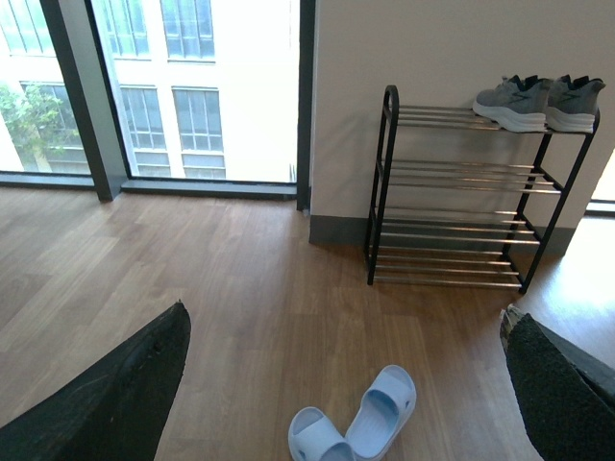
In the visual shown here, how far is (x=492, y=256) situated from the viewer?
1.20 meters

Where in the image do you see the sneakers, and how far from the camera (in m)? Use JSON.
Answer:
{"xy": [539, 102], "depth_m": 0.791}

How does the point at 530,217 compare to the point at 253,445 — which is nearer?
the point at 253,445

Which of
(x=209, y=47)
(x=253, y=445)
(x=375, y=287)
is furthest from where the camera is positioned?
(x=209, y=47)

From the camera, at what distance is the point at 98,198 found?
158.5 centimetres

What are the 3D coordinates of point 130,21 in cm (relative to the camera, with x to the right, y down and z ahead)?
(-67.3, -81.1, 144.1)

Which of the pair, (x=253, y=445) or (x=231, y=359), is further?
(x=231, y=359)

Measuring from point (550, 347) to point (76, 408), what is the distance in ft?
0.31

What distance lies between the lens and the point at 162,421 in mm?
86

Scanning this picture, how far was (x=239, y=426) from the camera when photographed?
2.447ft

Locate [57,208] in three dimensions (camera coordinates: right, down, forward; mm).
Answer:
(-989, -105, 1501)

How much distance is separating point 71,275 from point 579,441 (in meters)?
1.33

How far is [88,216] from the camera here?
1.45 meters

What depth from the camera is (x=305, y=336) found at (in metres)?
0.93

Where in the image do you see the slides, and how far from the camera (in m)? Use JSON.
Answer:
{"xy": [355, 427], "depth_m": 0.686}

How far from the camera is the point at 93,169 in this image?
60.62 inches

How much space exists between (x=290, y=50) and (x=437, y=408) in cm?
129.4

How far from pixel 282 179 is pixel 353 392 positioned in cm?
109.3

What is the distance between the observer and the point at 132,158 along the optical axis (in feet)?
5.58
